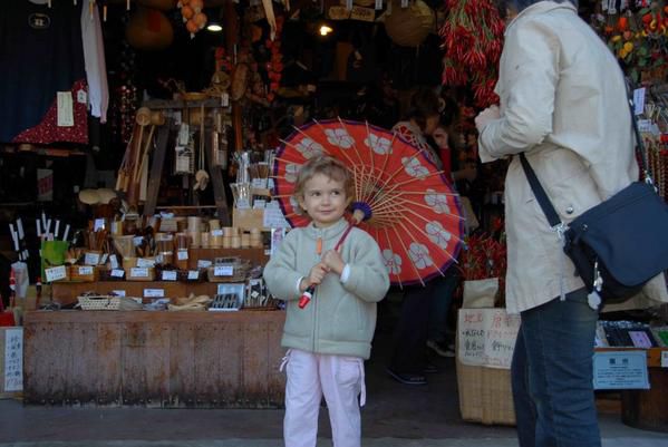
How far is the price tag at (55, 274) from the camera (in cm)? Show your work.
Opposite edges: (44, 273), (67, 273)
Real size ≈ 15.0 cm
Size in pixels = 67 − 44 = 23 px
Focal length ≈ 810 px
Depth = focal length × real size ÷ size in pixels = 810 × 15.0 ÷ 23 = 528.3 cm
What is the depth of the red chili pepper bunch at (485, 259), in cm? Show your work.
Opposite edges: (482, 232), (482, 279)
Real size ≈ 28.0 cm
Size in pixels = 279 − 232 = 47 px
Depth = focal length × real size ÷ size in pixels = 810 × 28.0 ÷ 47 = 482.6 cm
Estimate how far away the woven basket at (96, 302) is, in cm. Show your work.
Opposite edges: (77, 302), (121, 302)
Real size ≈ 27.6 cm
Size in pixels = 121 − 77 = 44 px
Depth = focal length × real size ÷ size in pixels = 810 × 27.6 ÷ 44 = 508.1 cm
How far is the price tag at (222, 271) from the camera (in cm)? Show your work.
Opposite edges: (213, 270), (233, 270)
Real size ≈ 13.2 cm
Size in pixels = 233 − 213 = 20 px
Depth = focal length × real size ÷ size in pixels = 810 × 13.2 ÷ 20 = 534.6 cm
